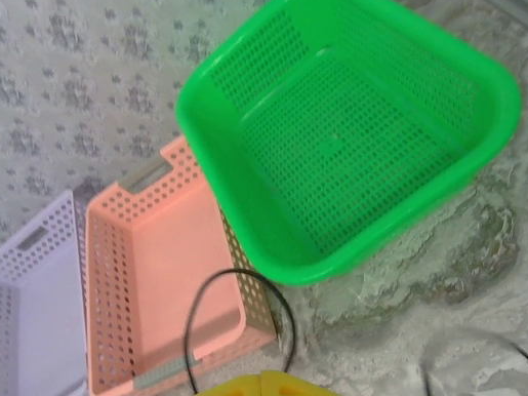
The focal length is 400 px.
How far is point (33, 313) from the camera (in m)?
0.690
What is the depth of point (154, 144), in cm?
66.5
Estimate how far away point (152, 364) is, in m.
0.509
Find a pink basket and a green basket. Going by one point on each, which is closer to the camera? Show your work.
Pink basket: pixel (163, 271), depth ≈ 56.5 cm
Green basket: pixel (337, 137), depth ≈ 49.3 cm
Depths: 49.3 < 56.5
Closer to the camera: green basket
